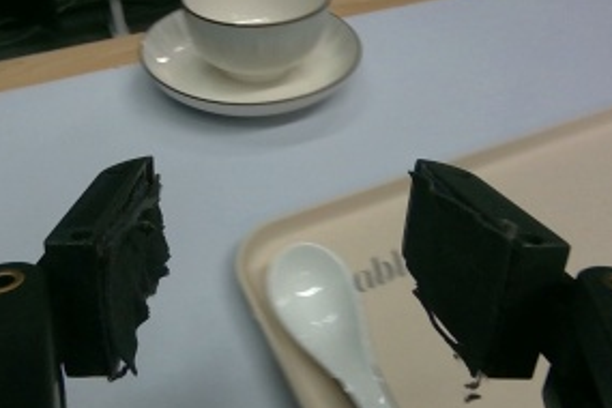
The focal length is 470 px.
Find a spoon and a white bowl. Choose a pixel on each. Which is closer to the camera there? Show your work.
Spoon: at (308, 280), depth ≈ 25.2 cm
White bowl: at (258, 9), depth ≈ 40.3 cm
Compare the depths: 25.2 < 40.3
Answer: spoon
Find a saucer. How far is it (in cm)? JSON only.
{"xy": [187, 78], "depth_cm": 38.6}
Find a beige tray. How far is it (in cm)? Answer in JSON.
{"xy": [600, 175], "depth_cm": 31.0}
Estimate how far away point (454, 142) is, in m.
0.34
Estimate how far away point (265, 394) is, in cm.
21.3
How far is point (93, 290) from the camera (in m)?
0.07
